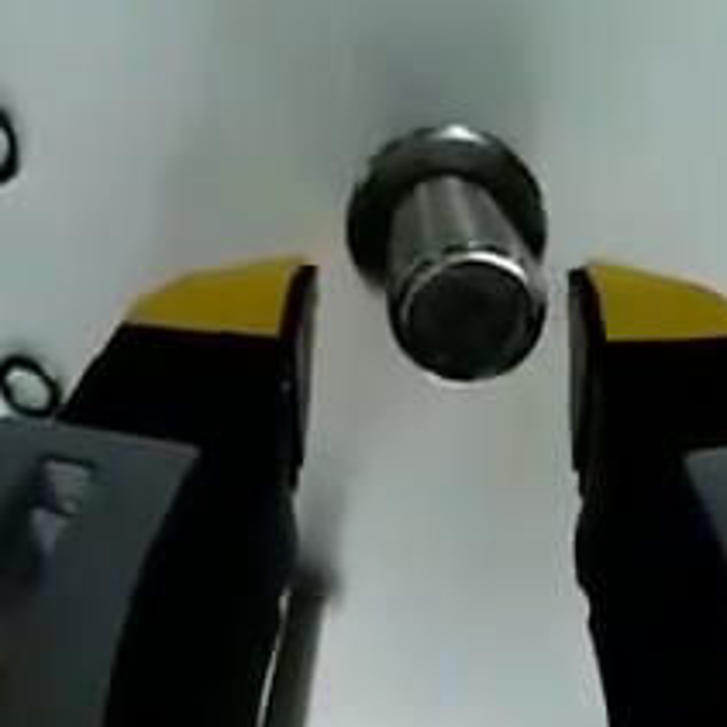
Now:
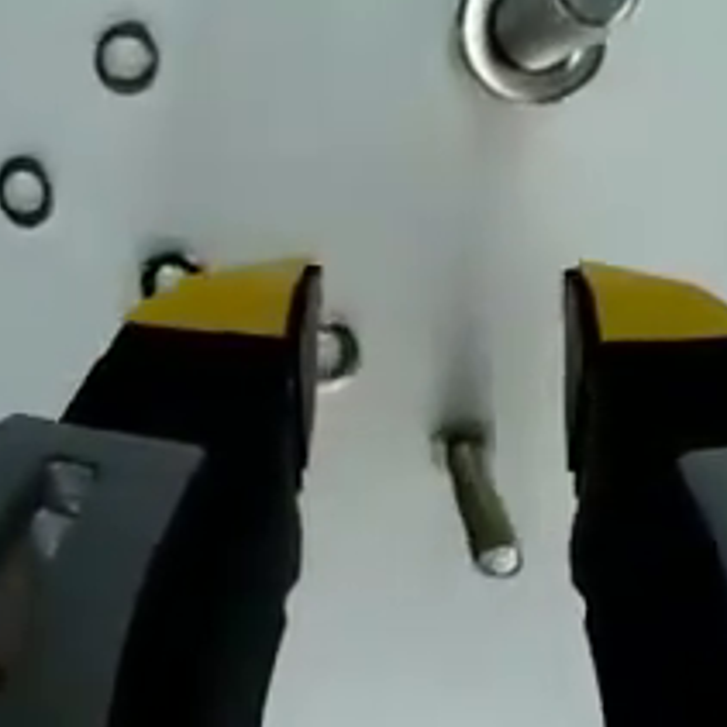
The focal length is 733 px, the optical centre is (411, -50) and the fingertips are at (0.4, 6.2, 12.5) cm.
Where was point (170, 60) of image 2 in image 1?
[38, 145]
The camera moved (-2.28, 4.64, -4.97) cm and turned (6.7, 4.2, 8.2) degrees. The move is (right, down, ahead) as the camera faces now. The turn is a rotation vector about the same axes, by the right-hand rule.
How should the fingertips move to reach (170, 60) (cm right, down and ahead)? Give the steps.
Match in image 1: (38, 145)
Lens distortion: too large to triangulate
Depth by eye ≈ 17.9 cm
Right of the camera ≈ -6.2 cm
Down from the camera ≈ 2.8 cm
From the fingertips = (right, down, depth) - fingertips = (-6.2, 2.8, 17.9) - (0.4, 6.2, 12.5) = (-6.6, -3.4, 5.4) cm
Between the fingers? no
